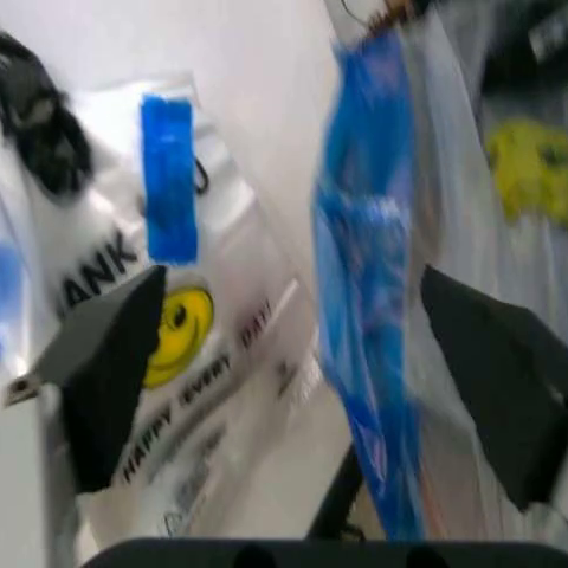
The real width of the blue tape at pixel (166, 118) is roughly 49 millimetres.
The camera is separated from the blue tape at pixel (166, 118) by 390 millimetres.
